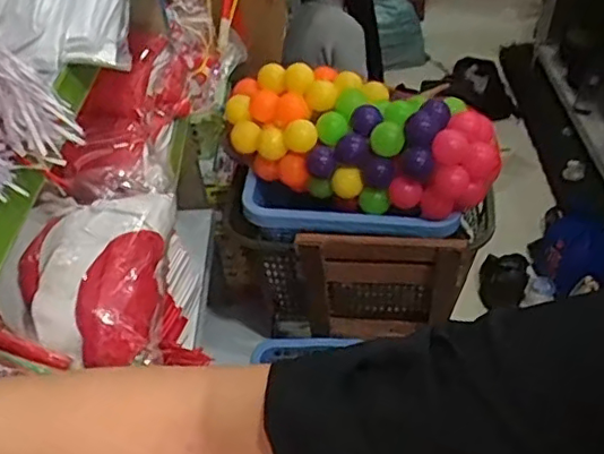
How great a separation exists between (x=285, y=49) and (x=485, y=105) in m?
0.737

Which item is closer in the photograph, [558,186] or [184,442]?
[184,442]

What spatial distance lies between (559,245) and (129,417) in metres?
1.539

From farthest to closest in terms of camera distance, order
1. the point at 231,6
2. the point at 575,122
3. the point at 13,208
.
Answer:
the point at 575,122 > the point at 231,6 > the point at 13,208

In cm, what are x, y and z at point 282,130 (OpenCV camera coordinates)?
(-3.6, -17.6, 120.9)

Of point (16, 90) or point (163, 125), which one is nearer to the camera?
point (16, 90)

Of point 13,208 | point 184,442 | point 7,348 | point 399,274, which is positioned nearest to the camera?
point 184,442

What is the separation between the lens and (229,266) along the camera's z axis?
1.657 metres

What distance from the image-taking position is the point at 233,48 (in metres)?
1.559

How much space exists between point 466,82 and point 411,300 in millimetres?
1005

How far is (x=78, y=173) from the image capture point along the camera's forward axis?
0.954 m

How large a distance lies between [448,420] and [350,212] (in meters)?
0.941

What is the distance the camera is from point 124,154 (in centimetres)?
98.4

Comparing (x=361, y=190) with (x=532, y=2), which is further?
(x=532, y=2)

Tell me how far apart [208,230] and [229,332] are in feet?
0.976

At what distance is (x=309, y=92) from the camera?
4.088 feet

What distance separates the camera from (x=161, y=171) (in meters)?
0.950

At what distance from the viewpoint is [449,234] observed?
1168mm

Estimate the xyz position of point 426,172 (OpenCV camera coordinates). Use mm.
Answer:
(213, -93, 1125)

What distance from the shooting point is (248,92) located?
1.323 m

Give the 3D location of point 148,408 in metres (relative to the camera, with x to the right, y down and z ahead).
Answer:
(-0.074, 0.087, 0.320)

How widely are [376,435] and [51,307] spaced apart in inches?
23.54

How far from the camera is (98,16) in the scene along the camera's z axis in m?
0.772
